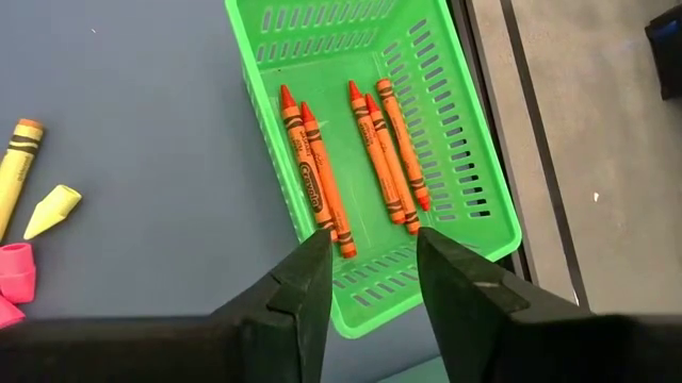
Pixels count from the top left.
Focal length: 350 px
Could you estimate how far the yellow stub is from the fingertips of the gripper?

13.8cm

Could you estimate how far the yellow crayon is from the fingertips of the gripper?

15.4cm

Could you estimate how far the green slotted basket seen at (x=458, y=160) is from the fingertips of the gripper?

11.1cm

